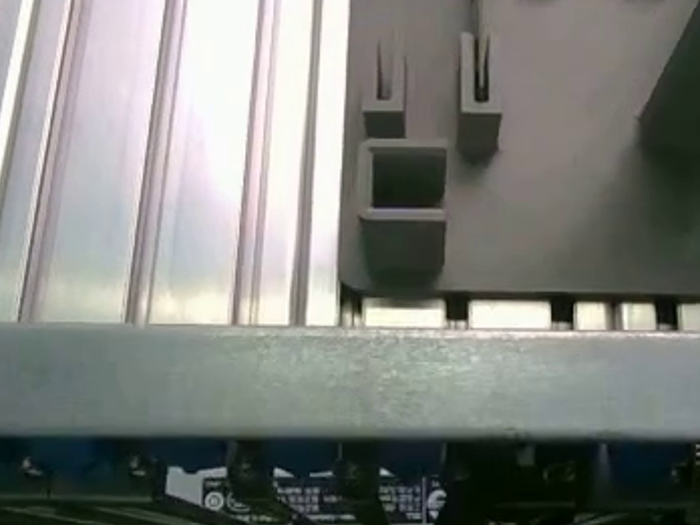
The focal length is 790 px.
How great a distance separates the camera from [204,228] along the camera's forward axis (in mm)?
320

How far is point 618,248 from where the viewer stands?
0.977 ft

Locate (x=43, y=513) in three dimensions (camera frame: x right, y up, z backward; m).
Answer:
(-0.068, -0.056, -0.178)

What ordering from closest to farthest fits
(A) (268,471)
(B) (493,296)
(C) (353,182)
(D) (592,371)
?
1. (D) (592,371)
2. (A) (268,471)
3. (B) (493,296)
4. (C) (353,182)

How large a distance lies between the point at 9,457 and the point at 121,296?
6.41 inches

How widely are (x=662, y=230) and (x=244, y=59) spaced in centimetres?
18.7

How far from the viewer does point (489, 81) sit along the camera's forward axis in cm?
30.1

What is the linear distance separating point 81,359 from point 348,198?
0.205m

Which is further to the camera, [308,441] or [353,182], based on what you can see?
[353,182]

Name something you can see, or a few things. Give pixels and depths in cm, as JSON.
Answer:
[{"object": "holder tray", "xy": [600, 149], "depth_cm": 31.4}]

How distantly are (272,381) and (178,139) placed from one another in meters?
0.238

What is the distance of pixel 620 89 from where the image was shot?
0.324 metres

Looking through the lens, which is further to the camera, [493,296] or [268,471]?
[493,296]

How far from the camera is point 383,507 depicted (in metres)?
0.180

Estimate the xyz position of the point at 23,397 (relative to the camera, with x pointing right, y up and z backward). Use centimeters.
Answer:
(-4.6, -1.9, -11.7)

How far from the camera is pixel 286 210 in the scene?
32.1 cm

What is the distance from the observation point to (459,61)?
334mm

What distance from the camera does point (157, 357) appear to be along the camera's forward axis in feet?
0.386
